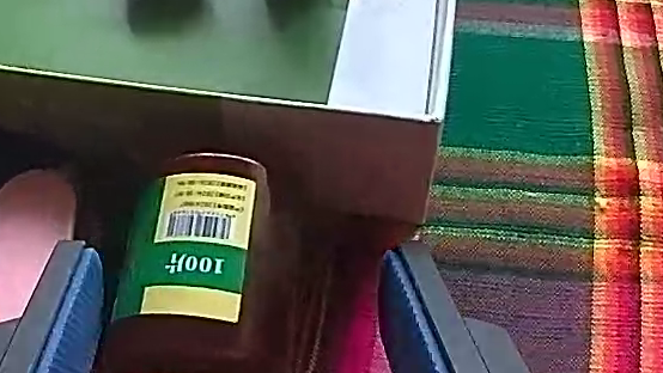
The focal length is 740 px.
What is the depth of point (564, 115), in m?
0.157
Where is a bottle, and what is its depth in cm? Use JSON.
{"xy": [201, 340], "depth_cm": 10.5}
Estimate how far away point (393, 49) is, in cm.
17.3
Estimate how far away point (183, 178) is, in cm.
12.2
